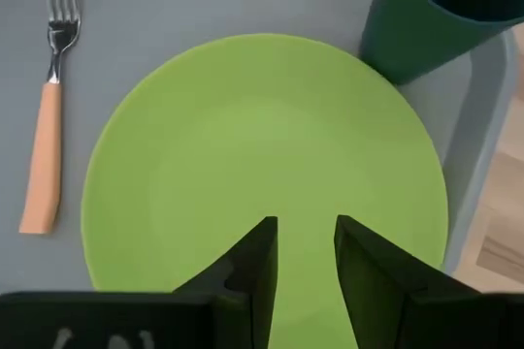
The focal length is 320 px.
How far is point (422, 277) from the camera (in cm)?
6.4
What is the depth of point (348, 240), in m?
0.09
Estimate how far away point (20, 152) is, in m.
0.23
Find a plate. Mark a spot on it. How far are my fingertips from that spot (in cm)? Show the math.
Where the fingertips would meet: at (305, 230), depth ≈ 10.9 cm
Plate: at (264, 145), depth ≈ 22.7 cm
Ahead = object depth − fingertip depth = 22.7 − 10.9 = 11.8 cm
Right of the fingertips ≈ -1.8 cm
Down from the fingertips ≈ -4.0 cm
Straight-line distance = √(ahead² + right² + down²) = √(11.8² + (-1.8)² + (-4.0)²) = 12.6 cm
